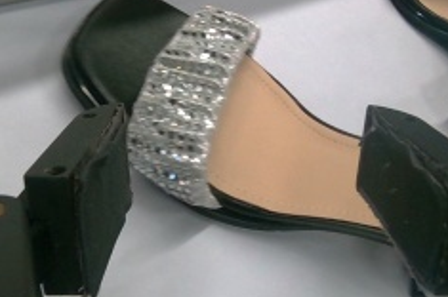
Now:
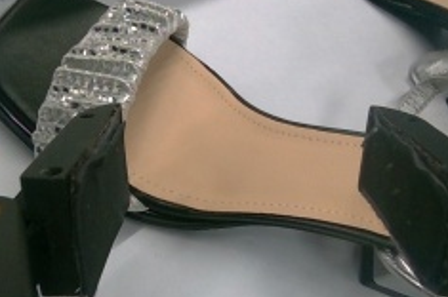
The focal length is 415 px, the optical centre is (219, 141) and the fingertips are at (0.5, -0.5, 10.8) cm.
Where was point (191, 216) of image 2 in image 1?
[261, 216]
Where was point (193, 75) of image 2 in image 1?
[261, 84]
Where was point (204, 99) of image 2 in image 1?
[272, 107]
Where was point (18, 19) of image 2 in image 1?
[104, 18]
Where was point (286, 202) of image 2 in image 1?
[340, 208]
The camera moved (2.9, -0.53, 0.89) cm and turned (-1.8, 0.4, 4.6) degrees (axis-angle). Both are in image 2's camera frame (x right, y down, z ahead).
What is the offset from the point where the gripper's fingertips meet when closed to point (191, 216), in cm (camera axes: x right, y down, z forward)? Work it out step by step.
In image 1: (261, 216)
Lens distortion: small
With the camera's turn undone = (261, 216) rotated by (1.8, -0.4, -4.6) degrees = (263, 199)
Disparity in x = 263 - 191 = 72 px
Pixels from centre = 263 - 219 = 44 px
Depth = (focal length * move right - pixels from centre * move ahead) / disparity = (415 * 2.9 - 44 * 0.89) / 72 = (1203.5 - 39.16) / 72 = 1164.34 / 72 = 16.2 cm
Right of the camera = (x - centre x) * depth / focal length = (191 - 219) * 16.2 / 415 = -1.1 cm
Down from the camera = (y - centre y) * depth / focal length = (216 - 141) * 16.2 / 415 = 2.9 cm
From the fingertips = (right, down, depth) - fingertips = (-1.1, 2.9, 16.2) - (0.5, -0.5, 10.8) = (-1.6, 3.4, 5.4) cm
Between the fingers? no
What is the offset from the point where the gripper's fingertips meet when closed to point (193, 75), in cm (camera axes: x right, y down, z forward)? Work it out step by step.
In image 1: (261, 84)
Lens distortion: small
With the camera's turn undone = (261, 84) rotated by (1.8, -0.4, -4.6) degrees = (253, 68)
Disparity in x = 253 - 193 = 60 px
Pixels from centre = 253 - 219 = 34 px
Depth = (focal length * move right - pixels from centre * move ahead) / disparity = (415 * 2.9 - 34 * 0.89) / 60 = (1203.5 - 30.26) / 60 = 1173.24 / 60 = 19.6 cm
Right of the camera = (x - centre x) * depth / focal length = (193 - 219) * 19.6 / 415 = -1.2 cm
Down from the camera = (y - centre y) * depth / focal length = (75 - 141) * 19.6 / 415 = -3.1 cm
From the fingertips = (right, down, depth) - fingertips = (-1.2, -3.1, 19.6) - (0.5, -0.5, 10.8) = (-1.7, -2.6, 8.8) cm
Between the fingers? no
